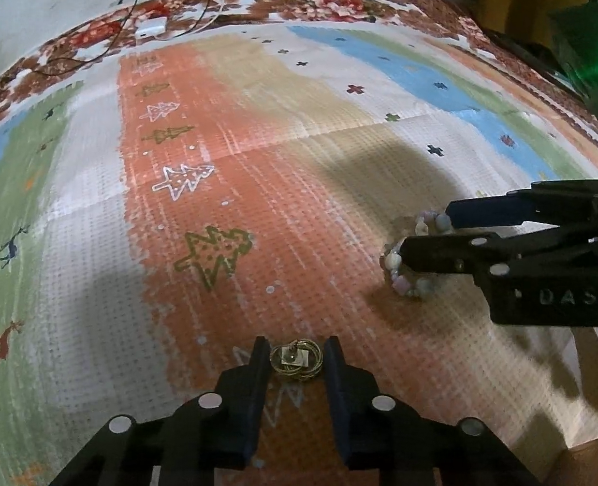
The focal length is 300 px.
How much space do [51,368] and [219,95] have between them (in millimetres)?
272

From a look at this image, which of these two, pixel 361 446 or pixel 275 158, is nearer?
pixel 361 446

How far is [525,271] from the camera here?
0.07m

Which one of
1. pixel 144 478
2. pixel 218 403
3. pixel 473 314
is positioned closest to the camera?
pixel 144 478

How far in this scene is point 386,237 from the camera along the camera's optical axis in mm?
161

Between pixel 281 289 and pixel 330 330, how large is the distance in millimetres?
30

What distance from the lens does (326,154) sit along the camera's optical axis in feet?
0.68

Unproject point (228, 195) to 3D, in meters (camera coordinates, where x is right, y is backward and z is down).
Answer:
(-0.042, -0.174, -0.029)

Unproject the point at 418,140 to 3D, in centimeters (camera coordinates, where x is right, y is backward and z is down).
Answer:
(10.2, -23.1, -9.0)

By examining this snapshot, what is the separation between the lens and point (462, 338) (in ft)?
0.41

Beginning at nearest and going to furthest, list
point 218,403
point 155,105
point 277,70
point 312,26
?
1. point 218,403
2. point 155,105
3. point 277,70
4. point 312,26

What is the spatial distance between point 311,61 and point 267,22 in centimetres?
29.3

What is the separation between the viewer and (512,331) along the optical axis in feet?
0.42

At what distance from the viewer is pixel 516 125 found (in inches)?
12.24

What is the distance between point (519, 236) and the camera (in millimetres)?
91

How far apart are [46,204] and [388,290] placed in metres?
0.25

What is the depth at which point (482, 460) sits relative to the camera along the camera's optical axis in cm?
4.6

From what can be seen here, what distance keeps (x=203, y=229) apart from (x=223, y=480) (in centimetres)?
12.3

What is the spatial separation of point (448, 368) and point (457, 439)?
0.219 ft

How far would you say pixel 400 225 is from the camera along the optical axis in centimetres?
16.8

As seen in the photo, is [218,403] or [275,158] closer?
[218,403]

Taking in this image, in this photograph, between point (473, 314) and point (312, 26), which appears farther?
point (312, 26)

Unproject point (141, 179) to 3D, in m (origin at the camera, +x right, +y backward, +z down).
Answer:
(-0.108, -0.182, -0.046)
